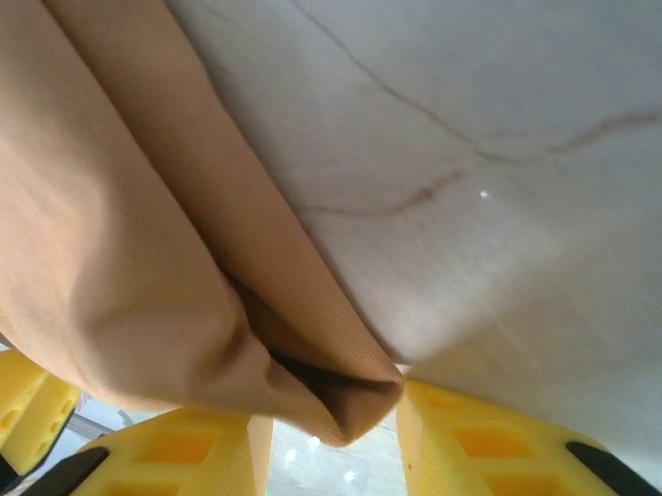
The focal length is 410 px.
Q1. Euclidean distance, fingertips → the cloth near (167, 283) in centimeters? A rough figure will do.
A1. approx. 5 centimeters

